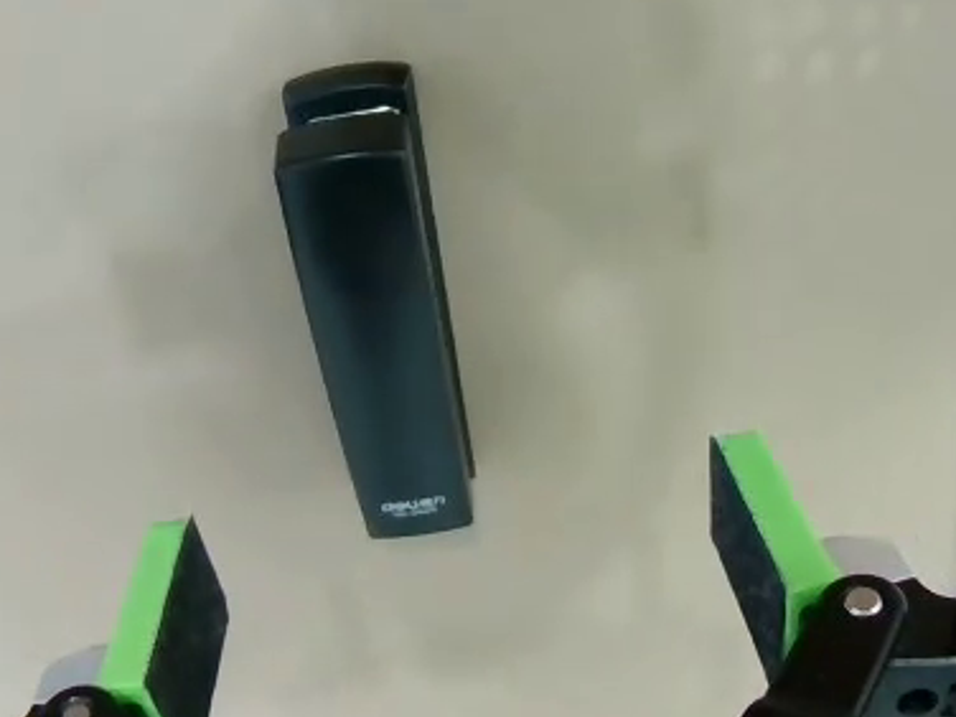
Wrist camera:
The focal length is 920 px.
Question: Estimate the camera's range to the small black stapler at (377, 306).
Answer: 19.3 cm

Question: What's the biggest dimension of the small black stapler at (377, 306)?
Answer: 12.0 cm

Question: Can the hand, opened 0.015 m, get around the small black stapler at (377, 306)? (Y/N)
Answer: N

